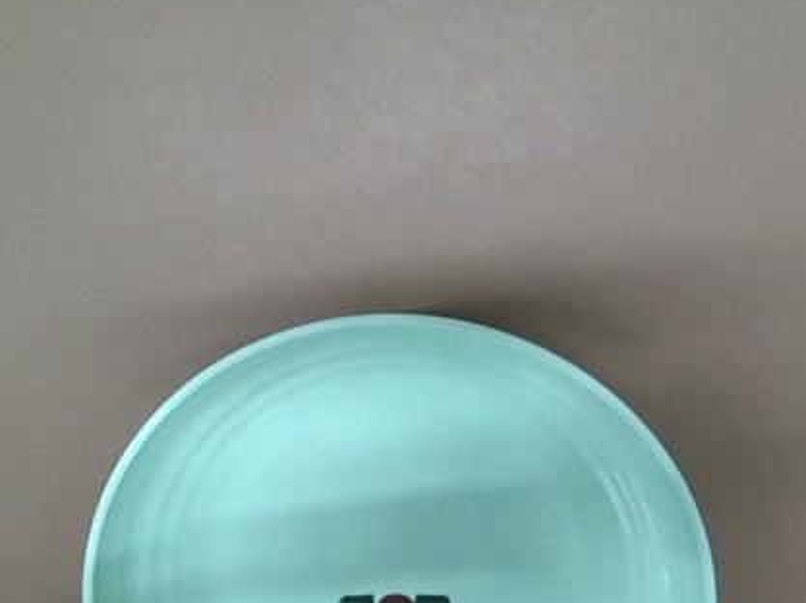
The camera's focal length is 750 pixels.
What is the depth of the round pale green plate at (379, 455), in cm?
22.6
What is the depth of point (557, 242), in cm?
23.6
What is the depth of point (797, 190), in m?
0.233
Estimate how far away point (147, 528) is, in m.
0.237
